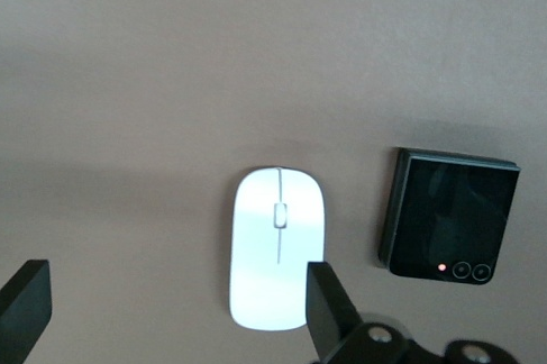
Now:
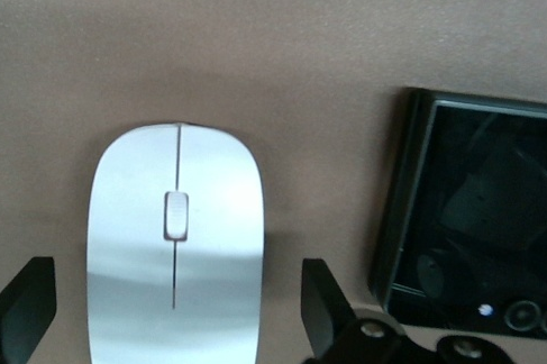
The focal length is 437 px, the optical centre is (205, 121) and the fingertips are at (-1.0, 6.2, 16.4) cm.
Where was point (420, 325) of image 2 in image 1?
[406, 276]
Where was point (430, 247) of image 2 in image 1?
[411, 233]
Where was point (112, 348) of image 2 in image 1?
[245, 283]
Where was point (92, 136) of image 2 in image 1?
[230, 173]
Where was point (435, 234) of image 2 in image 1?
[414, 226]
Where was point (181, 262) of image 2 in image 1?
[283, 240]
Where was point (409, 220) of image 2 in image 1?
[399, 218]
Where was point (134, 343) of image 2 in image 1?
[256, 282]
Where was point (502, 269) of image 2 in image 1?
[450, 244]
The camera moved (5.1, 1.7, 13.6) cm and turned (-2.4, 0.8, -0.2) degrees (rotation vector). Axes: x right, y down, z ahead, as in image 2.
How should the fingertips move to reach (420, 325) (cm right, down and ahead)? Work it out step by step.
In image 1: (406, 276)
Lens distortion: small
Without the rotation = (406, 276) rotated by (2.4, -0.8, 0.2) degrees = (395, 255)
Parallax in y = 255 - 325 = -70 px
Pixels from centre = 255 - 121 = 134 px
Depth = (focal length × move down - pixels from centre × move ahead) / parallax = (437 × 1.7 - 134 × 13.6) / (-70) = (742.9 - 1822.4) / (-70) = -1079.5 / (-70) = 15.4 cm
Right of the camera ≈ 7.7 cm
Down from the camera ≈ 7.3 cm
Offset = (right, down, depth) - fingertips = (7.7, 7.3, 15.4) - (-1.0, 6.2, 16.4) = (8.7, 1.1, -1.0) cm
Between the fingers? no
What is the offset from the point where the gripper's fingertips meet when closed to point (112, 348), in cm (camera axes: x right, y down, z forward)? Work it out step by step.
In image 1: (245, 283)
Lens distortion: small
Without the rotation = (245, 283) rotated by (2.4, -0.8, 0.2) degrees = (238, 262)
Parallax in x = 238 - 112 = 126 px
Pixels from centre = 238 - 205 = 33 px
Depth = (focal length × move right - pixels from centre × move ahead) / parallax = (437 × 5.1 - 33 × 13.6) / 126 = (2228.7 - 448.8) / 126 = 1779.9 / 126 = 14.1 cm
Right of the camera = (x - centre x) × depth / focal length = (112 - 205) × 14.1 / 437 = -3.0 cm
Down from the camera = (y - centre y) × depth / focal length = (348 - 121) × 14.1 / 437 = 7.3 cm
Offset = (right, down, depth) - fingertips = (-3.0, 7.3, 14.1) - (-1.0, 6.2, 16.4) = (-2.0, 1.1, -2.3) cm
Between the fingers? maybe
